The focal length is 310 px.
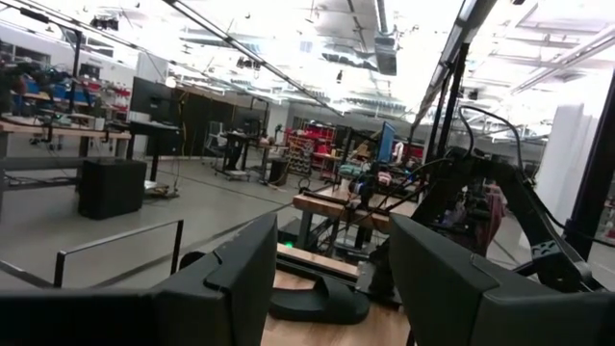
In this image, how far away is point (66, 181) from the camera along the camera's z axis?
10.819ft

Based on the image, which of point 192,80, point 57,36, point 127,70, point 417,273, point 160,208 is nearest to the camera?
point 417,273

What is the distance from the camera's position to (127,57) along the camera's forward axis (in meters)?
5.150

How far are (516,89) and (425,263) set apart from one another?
5711 millimetres

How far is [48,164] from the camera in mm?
3157

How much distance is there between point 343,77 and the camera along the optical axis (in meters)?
5.553

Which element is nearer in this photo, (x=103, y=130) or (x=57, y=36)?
(x=103, y=130)

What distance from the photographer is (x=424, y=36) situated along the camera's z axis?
13.608 ft

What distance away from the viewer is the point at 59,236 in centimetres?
268.3

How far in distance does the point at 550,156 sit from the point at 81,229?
573.9 cm

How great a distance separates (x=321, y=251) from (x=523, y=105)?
4338mm

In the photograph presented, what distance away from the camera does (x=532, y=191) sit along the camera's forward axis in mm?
570

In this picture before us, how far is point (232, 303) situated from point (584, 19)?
15.648 feet

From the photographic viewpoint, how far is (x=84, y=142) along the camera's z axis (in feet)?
11.640

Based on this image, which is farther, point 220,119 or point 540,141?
point 220,119

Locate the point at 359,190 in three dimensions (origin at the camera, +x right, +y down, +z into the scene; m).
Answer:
(0.315, 0.105, 1.895)

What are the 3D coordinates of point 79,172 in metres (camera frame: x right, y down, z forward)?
(-2.612, -0.010, 3.548)

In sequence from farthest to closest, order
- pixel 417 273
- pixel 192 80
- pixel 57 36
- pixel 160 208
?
pixel 192 80
pixel 57 36
pixel 160 208
pixel 417 273

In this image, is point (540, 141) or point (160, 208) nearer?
point (160, 208)

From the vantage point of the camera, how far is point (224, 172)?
6.122 metres

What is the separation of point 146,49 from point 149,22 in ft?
1.581

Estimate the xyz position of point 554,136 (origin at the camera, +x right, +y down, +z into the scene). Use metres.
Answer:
(3.444, -0.509, 4.282)

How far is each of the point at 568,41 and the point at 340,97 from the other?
319.4cm
